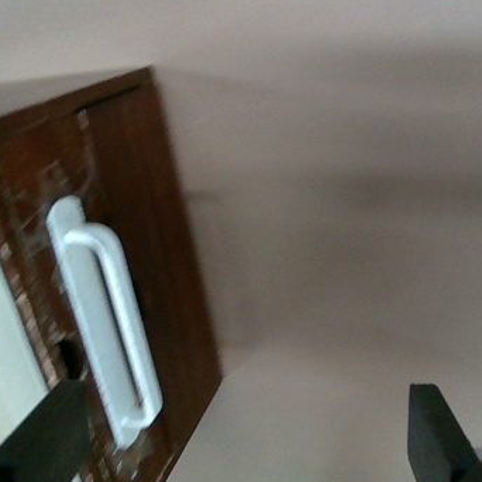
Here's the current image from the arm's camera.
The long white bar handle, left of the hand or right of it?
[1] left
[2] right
1
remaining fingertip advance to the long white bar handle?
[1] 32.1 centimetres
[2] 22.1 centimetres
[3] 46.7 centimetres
2
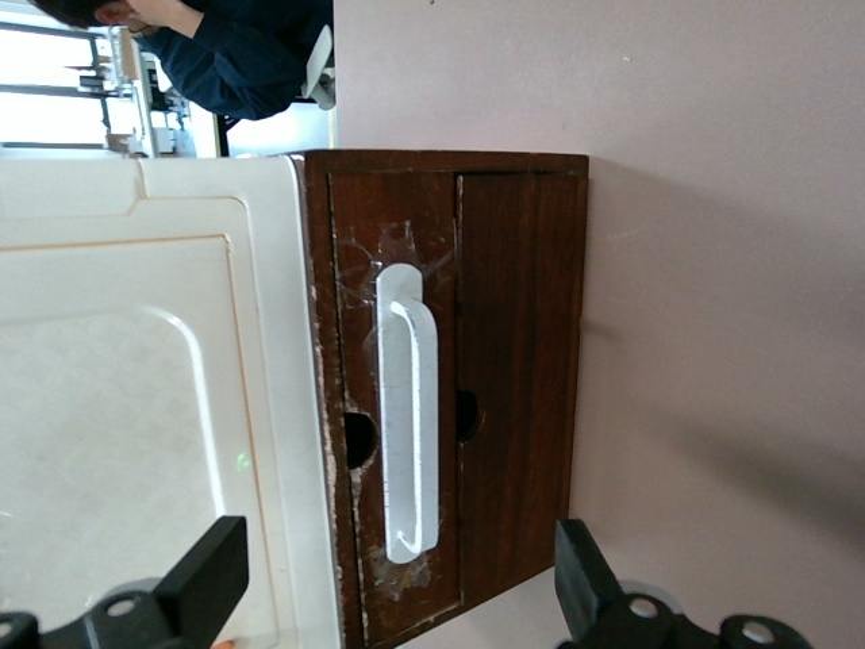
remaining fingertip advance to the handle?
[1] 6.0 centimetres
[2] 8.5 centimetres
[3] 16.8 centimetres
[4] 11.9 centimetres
3
